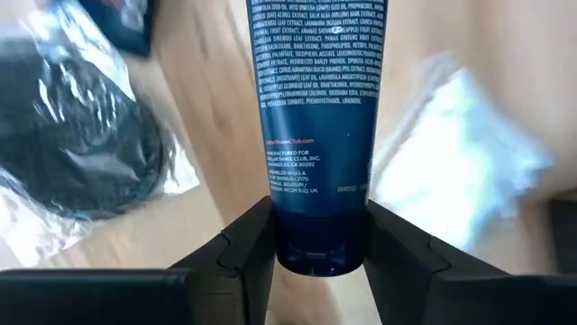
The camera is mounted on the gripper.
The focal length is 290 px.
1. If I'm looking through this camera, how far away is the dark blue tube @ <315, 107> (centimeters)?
It's 7.6 centimeters away.
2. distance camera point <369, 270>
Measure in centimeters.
Estimated at 9.1 centimeters.
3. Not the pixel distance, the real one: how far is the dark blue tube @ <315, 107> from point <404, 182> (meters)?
I'd say 0.101 meters.
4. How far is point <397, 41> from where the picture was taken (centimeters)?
16.5 centimeters from the camera.
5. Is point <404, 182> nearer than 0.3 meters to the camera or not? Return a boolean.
true
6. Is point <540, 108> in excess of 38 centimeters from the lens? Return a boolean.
false
